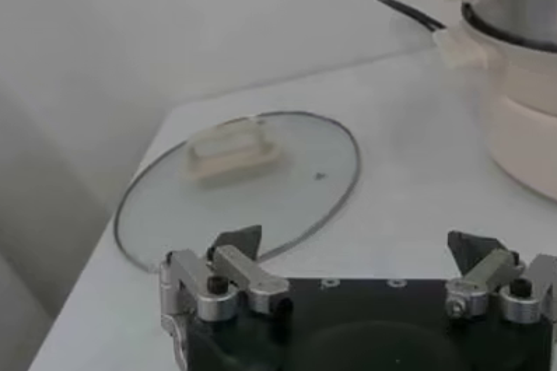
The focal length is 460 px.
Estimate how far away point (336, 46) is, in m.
0.708
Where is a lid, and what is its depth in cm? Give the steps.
Location: (265, 170)
Edges: (116, 214), (359, 168)
Size in pixels = sqrt((359 - 116)**2 + (214 - 168)**2) = 247 px
Physical size ~ 27.5 cm
Depth = focal length * physical size / size in pixels = 460 * 27.5 / 247 = 51.2 cm
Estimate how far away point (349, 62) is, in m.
0.722
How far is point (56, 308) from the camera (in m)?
0.953
